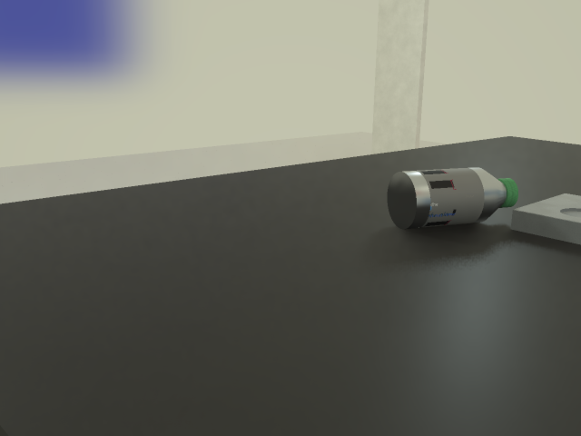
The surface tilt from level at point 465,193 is 70°.
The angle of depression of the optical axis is 14°.
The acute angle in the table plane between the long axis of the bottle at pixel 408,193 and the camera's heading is 69°.
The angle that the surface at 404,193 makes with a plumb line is 0°.
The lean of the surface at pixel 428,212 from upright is 13°.
